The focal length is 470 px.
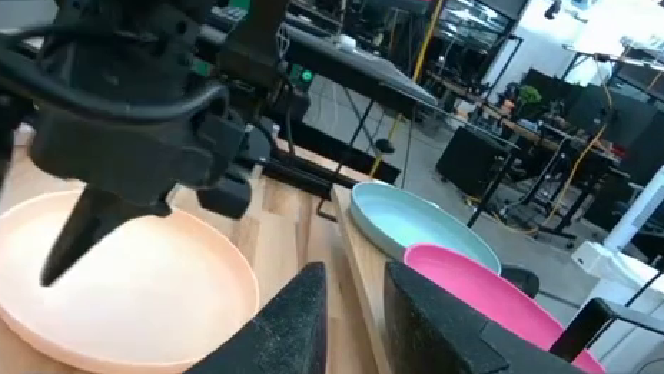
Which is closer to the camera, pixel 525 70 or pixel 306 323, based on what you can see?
pixel 306 323

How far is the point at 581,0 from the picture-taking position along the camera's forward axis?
4574mm

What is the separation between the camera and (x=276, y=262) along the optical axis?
17.71 inches

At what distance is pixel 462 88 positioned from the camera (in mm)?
4634

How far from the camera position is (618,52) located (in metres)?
4.50

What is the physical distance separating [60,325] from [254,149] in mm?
369

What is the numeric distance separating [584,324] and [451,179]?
3602 millimetres

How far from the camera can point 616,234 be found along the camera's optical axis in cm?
361.4

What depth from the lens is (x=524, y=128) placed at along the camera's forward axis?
3.88m

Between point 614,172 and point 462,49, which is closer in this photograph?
point 614,172

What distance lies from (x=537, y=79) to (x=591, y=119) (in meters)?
0.74

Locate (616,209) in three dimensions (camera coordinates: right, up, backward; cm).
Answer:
(224.9, -18.3, -371.1)

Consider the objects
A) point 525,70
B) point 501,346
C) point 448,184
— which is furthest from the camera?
point 525,70

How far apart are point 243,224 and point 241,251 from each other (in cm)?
5.5

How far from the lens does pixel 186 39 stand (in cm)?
21.5

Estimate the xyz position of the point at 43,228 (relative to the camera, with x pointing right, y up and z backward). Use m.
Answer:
(-0.218, -0.031, -0.342)

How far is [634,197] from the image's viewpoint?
3.66 m

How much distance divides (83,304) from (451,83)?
4.76 metres

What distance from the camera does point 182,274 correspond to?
370mm

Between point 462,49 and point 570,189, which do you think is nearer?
point 570,189

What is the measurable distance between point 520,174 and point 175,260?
384.6cm

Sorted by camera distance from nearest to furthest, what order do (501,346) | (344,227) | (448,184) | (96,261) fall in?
1. (501,346)
2. (96,261)
3. (344,227)
4. (448,184)

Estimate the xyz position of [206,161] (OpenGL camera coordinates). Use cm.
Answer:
(-5.1, 1.0, -18.7)
